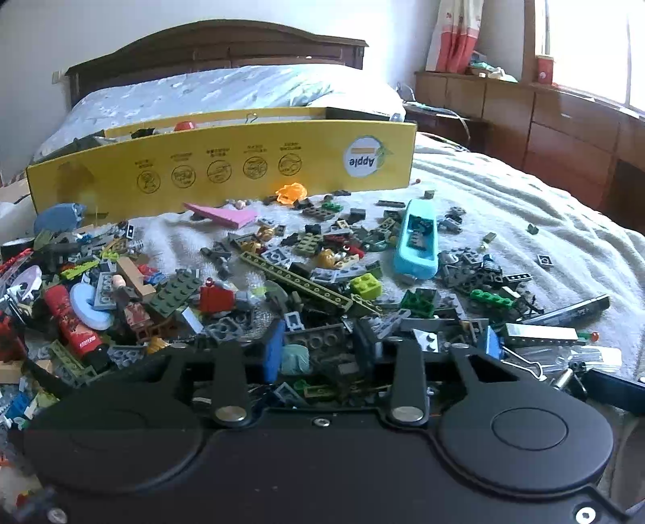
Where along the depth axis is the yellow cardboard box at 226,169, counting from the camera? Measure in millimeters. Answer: 309 millimeters
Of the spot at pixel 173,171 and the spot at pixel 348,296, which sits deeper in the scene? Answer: the spot at pixel 173,171
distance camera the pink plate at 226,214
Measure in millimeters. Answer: 272 millimeters
